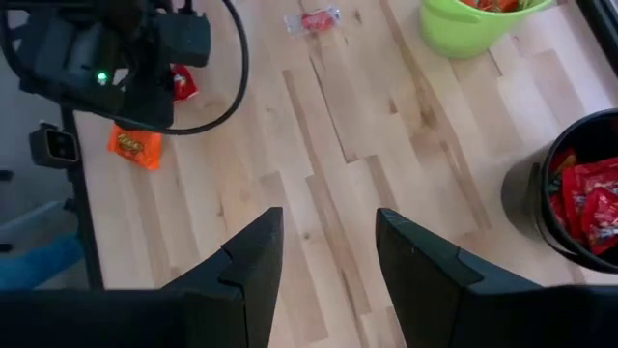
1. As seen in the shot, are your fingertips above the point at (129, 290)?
Yes.
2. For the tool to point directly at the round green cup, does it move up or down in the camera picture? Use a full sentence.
Judging by the wrist camera, the tool tip reaches alignment with the round green cup by moving up.
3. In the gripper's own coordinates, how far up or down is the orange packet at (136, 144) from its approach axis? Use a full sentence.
In the gripper's own frame, the vertical correction needed to align with the orange packet at (136, 144) is 0.058 metres down.
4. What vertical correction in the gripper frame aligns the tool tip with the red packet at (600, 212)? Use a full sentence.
The up/down move of the end effector in its own frame that lines it up with the red packet at (600, 212) is 0.089 metres down.
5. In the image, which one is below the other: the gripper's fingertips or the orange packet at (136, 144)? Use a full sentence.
In the image, the gripper's fingertips are below the orange packet at (136, 144).
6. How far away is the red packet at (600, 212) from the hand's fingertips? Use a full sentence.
Measured at the fingertips, my distance to the red packet at (600, 212) is 0.342 metres.
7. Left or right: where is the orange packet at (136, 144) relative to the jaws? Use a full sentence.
To grasp the orange packet at (136, 144), the jaws have to slide left.
